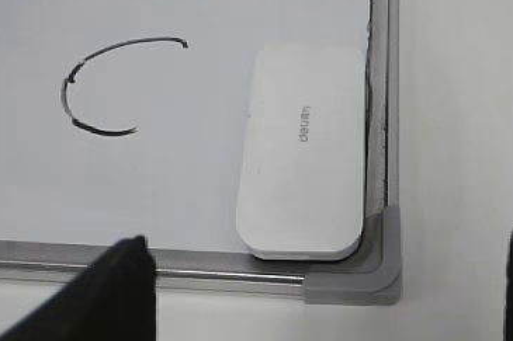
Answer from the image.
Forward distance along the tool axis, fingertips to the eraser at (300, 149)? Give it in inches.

About 9 in.

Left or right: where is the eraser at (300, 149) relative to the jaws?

Left.

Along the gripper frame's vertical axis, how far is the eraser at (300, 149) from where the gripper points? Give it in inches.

Down by 3 in.

